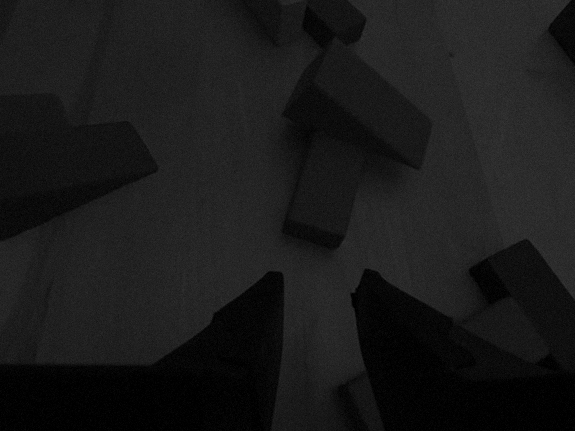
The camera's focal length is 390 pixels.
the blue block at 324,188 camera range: 15.8 centimetres
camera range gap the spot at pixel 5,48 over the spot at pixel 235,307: 10.5 centimetres
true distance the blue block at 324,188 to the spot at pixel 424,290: 5.9 centimetres
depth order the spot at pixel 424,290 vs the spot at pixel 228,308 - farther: The spot at pixel 424,290
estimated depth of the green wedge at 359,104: 15.8 centimetres
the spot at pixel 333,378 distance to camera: 14.0 centimetres
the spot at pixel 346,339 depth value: 14.7 centimetres
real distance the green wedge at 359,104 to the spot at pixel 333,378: 10.7 centimetres
